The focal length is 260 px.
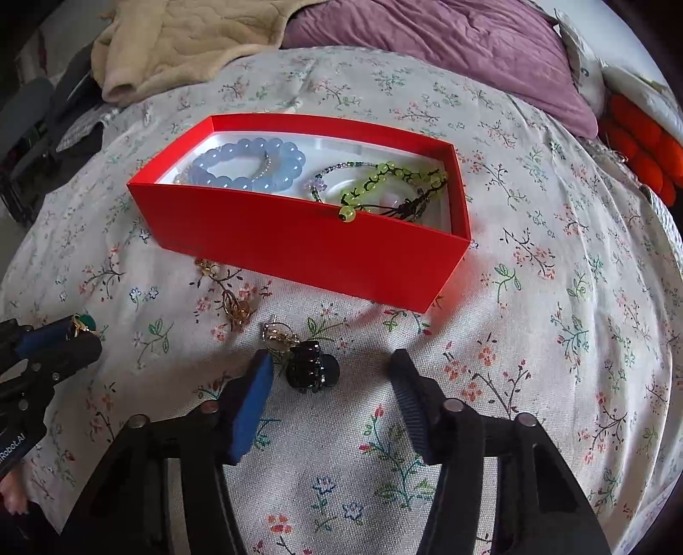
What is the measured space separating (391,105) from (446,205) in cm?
23.0

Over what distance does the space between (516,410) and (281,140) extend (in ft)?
0.690

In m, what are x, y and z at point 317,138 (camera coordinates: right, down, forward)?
(-0.011, -0.099, 0.154)

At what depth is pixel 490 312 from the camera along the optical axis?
0.129m

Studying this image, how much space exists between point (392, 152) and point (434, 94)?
0.230 m

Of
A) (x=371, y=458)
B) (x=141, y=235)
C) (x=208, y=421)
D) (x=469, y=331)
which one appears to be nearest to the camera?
(x=208, y=421)

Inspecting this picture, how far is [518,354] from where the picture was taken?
116 millimetres

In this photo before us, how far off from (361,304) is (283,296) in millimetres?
41

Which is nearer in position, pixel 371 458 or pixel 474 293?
pixel 371 458

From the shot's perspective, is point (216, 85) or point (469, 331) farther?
point (216, 85)

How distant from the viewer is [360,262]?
0.115 m

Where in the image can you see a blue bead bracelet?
(247, 167)

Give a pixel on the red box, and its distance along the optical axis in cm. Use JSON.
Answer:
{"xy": [298, 238], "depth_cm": 11.3}

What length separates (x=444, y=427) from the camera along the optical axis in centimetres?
6.7

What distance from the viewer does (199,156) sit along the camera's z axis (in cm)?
14.9

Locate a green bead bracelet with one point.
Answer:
(393, 179)

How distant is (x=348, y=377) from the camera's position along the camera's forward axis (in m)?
0.118

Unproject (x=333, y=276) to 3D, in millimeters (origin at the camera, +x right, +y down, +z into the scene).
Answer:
(-1, -6, 128)

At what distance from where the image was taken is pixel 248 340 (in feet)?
0.414

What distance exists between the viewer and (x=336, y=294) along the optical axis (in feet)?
0.456

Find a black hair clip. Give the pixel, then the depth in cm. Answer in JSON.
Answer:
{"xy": [309, 369], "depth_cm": 11.1}
